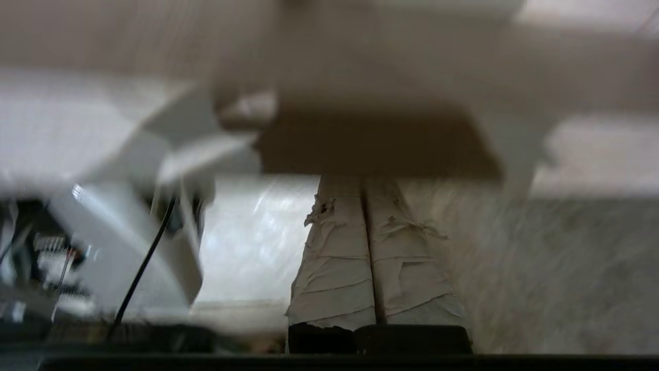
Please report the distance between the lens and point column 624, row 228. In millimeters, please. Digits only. 283
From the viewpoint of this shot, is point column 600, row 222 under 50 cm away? Yep
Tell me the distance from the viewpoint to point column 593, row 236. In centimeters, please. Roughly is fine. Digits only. 31
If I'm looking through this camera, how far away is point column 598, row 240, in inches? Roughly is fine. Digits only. 12
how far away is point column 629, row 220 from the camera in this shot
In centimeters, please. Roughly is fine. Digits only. 28
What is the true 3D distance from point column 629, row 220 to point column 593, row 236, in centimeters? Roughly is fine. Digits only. 4
